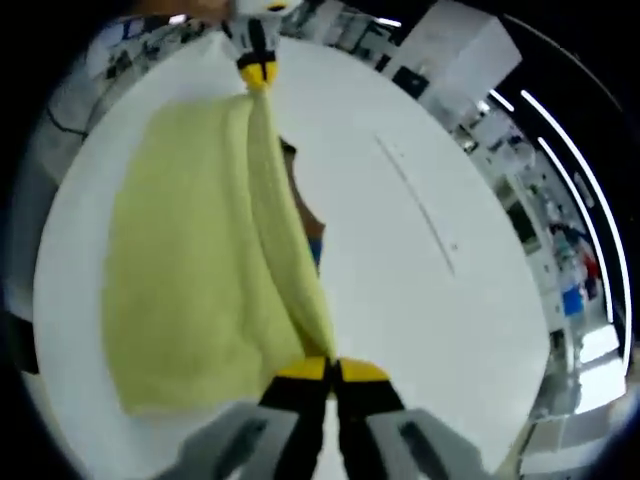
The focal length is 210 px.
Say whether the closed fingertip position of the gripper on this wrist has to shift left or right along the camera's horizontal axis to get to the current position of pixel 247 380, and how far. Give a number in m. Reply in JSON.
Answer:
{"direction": "left", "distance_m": 0.062}

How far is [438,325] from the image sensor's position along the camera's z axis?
21.6 cm

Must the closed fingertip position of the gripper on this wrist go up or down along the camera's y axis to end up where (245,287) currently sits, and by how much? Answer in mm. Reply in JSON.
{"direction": "up", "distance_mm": 35}

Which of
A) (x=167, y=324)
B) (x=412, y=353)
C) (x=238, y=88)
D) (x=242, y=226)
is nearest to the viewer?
(x=167, y=324)

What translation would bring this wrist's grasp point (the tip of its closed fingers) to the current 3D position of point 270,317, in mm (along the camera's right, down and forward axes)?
(-49, -16, 3)

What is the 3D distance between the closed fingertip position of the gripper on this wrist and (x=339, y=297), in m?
0.060

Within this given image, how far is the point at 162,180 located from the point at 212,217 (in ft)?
0.237

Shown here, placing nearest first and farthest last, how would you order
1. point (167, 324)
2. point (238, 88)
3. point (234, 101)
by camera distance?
point (167, 324) → point (234, 101) → point (238, 88)

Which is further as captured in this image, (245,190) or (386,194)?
(386,194)

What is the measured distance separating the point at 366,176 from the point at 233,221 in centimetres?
20.2

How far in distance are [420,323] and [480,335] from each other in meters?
0.144

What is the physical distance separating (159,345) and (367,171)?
31.4cm

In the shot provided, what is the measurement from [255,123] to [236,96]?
0.112 meters

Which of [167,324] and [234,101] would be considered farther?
[234,101]

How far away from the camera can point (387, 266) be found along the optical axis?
0.222 m

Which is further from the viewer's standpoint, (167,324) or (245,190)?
(245,190)

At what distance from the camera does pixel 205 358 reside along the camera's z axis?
0.104m

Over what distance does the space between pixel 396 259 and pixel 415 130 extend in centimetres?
49.9

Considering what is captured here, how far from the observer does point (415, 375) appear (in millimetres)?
177

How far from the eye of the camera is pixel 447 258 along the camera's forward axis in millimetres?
277

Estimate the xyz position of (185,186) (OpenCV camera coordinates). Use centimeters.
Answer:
(-12.4, -6.2, 14.5)

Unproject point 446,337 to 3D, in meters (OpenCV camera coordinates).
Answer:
(0.144, 0.097, 0.214)

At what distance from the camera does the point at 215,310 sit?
119 mm

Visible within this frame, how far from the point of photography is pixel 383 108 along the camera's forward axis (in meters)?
0.489

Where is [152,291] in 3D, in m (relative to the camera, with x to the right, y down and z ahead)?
(-0.120, 0.023, 0.105)

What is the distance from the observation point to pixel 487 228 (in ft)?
1.359

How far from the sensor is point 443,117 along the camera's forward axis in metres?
1.948
